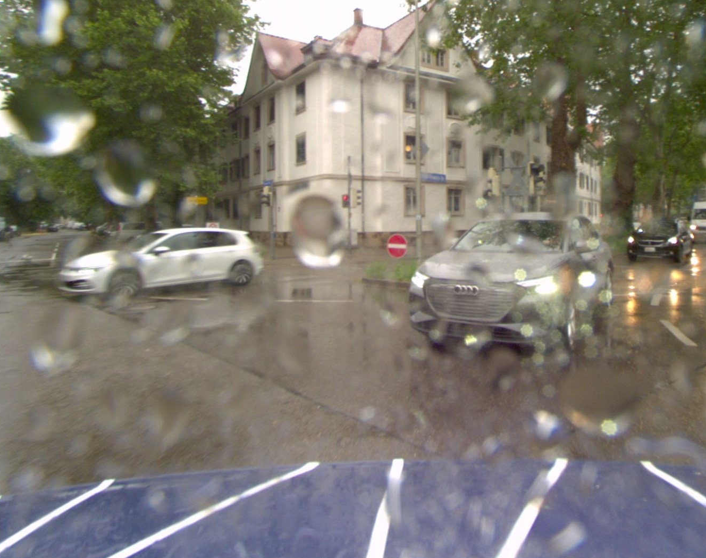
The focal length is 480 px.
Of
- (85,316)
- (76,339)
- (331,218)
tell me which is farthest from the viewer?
(331,218)

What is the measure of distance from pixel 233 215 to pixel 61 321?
31668 millimetres

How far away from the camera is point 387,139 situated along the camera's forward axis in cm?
2591

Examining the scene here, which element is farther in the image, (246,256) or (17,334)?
(246,256)

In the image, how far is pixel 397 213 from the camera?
2681 cm

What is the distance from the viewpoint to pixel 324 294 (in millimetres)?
25886

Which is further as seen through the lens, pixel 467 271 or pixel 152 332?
pixel 152 332

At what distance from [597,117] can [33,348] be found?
102 ft

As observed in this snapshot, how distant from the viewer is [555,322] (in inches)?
196

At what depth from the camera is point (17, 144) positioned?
80.4 m

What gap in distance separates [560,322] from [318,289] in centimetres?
2185

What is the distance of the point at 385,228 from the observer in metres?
26.5

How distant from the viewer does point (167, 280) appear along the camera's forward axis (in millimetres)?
11080

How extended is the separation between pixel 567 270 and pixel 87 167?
4234 centimetres

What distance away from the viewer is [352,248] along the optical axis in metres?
21.6

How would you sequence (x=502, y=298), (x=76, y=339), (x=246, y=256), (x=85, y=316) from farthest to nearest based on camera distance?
(x=246, y=256), (x=85, y=316), (x=76, y=339), (x=502, y=298)

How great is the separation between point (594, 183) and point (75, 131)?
5299 centimetres

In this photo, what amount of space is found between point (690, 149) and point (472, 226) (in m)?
20.3

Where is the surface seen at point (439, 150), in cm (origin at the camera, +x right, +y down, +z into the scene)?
(528, -762, 2775)

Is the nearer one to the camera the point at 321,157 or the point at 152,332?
the point at 152,332

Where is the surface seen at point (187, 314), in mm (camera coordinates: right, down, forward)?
(-3594, 738, 11440)

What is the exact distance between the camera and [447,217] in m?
28.5

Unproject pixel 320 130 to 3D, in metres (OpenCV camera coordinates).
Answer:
(-1.58, -7.92, 25.15)
